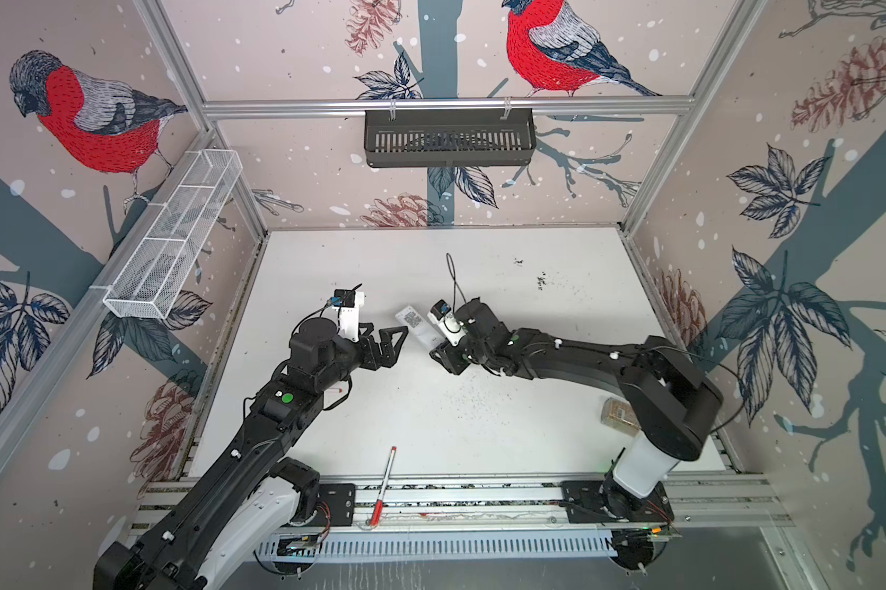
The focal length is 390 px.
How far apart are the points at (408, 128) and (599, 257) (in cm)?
68.6
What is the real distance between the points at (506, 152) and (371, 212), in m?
0.49
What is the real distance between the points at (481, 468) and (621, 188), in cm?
90.1
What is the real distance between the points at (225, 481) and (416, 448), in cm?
43.9
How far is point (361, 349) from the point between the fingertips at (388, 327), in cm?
10.2
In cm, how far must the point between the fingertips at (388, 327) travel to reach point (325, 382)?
18.8
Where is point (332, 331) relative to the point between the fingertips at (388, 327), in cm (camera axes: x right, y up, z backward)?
-7.1, 2.4, 17.9
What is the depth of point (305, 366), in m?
0.57
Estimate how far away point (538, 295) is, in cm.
106.9
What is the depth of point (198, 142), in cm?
95.7
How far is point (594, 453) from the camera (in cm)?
81.4
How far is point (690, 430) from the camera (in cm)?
45.3
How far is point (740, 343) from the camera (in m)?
0.82
